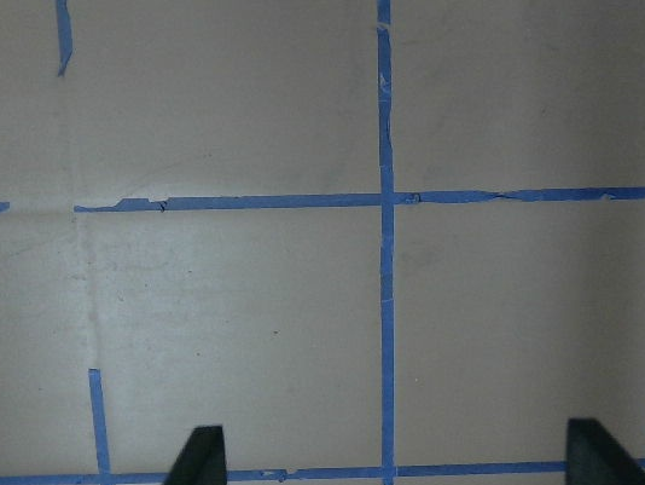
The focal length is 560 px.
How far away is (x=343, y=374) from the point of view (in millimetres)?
473

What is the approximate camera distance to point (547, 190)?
0.44 meters

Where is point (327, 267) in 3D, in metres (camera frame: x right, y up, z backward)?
(0.005, -0.021, -0.456)

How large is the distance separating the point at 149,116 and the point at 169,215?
0.08m

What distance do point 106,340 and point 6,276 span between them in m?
0.09

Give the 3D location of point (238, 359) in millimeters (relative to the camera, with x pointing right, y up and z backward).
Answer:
(-70, -98, -473)

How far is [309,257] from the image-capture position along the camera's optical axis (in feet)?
1.49

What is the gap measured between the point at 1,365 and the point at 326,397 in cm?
27.0

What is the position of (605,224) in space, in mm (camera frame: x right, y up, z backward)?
(229, 15, -443)

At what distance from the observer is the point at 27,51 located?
0.43 metres

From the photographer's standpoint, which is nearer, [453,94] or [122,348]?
[453,94]

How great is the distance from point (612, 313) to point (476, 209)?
0.15 m

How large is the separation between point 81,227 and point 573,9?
41.6cm

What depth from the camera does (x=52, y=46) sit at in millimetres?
427

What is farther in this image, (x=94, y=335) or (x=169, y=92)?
(x=94, y=335)

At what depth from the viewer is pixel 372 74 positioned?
425 millimetres

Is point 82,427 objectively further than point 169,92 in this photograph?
Yes

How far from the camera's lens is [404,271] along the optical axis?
1.493 ft

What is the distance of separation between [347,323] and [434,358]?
0.08 meters

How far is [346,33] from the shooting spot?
420mm

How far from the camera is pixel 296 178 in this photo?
17.42 inches
